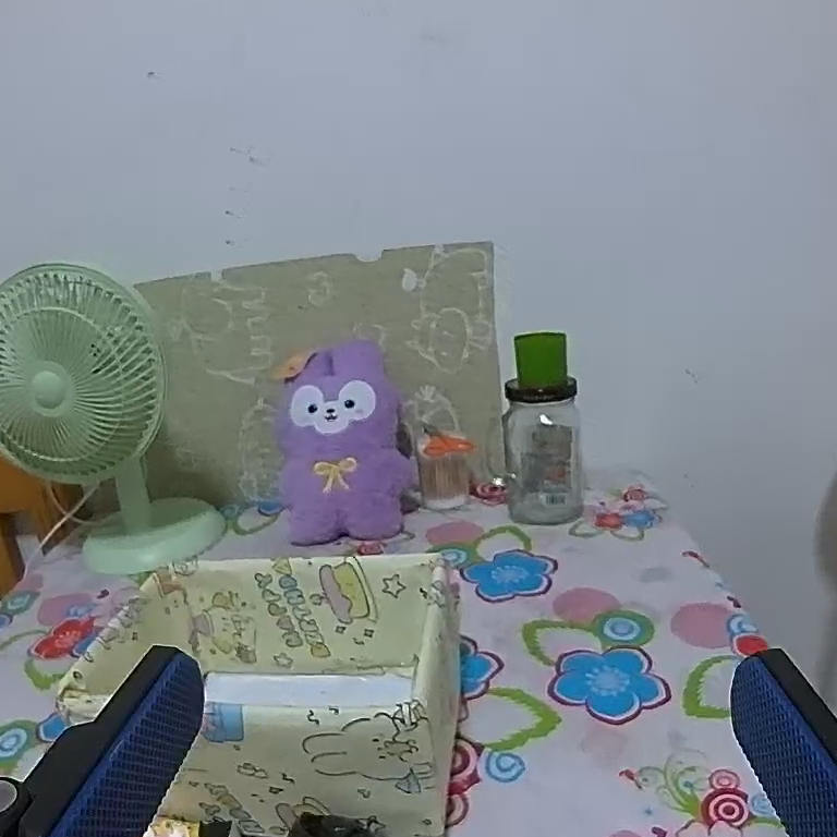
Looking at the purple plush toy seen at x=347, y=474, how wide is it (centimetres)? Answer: About 12.0 centimetres across.
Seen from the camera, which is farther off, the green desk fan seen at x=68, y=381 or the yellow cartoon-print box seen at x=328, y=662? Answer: My answer is the green desk fan.
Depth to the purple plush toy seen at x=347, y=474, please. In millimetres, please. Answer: The purple plush toy seen at x=347, y=474 sits about 657 millimetres away.
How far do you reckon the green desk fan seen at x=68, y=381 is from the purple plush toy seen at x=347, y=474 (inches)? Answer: 11.2 inches or so.
